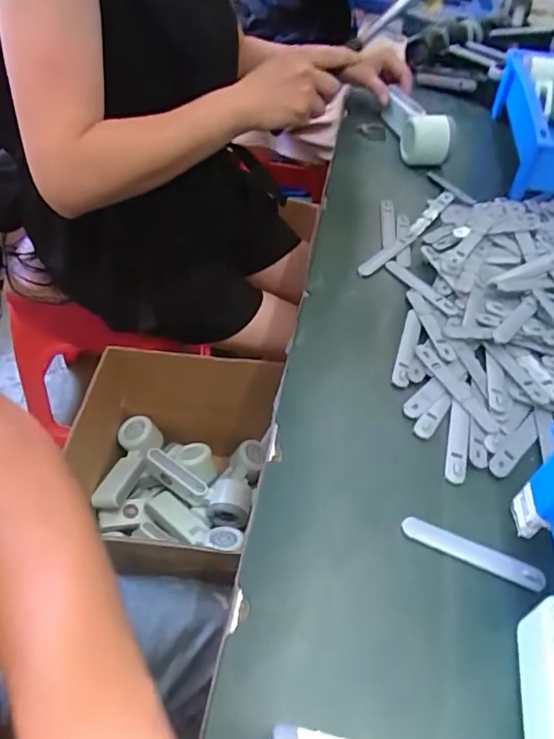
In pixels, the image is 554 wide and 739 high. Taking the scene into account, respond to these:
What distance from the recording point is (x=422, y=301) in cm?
51.1

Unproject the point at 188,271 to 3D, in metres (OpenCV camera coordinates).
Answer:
(-0.111, -0.123, 0.669)

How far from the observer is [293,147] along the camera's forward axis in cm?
116.9

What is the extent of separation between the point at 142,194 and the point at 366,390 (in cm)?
31.7

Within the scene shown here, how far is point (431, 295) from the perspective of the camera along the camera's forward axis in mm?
515

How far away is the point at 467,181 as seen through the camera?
0.68 m

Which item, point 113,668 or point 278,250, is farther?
point 278,250

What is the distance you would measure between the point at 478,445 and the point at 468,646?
0.14m

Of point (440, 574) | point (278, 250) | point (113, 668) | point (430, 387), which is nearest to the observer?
point (113, 668)

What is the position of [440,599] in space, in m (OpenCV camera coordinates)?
(0.104, 0.146, 0.339)

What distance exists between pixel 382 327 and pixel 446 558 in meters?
0.21

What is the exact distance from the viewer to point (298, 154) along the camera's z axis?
1.20 metres

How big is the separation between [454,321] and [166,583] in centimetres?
39.6

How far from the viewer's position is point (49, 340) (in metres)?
0.87

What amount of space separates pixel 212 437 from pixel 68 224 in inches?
15.86

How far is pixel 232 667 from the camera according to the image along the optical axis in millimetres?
307

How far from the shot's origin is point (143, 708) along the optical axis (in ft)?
0.73

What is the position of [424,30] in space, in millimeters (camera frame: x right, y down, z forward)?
(235, -539, 848)

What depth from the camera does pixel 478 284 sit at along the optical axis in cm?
51.6

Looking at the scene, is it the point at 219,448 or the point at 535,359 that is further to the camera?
the point at 219,448

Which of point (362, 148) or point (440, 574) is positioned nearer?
point (440, 574)

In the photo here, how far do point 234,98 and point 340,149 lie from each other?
182 mm

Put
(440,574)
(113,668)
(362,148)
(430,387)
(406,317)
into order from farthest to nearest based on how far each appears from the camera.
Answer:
(362,148) > (406,317) > (430,387) > (440,574) > (113,668)
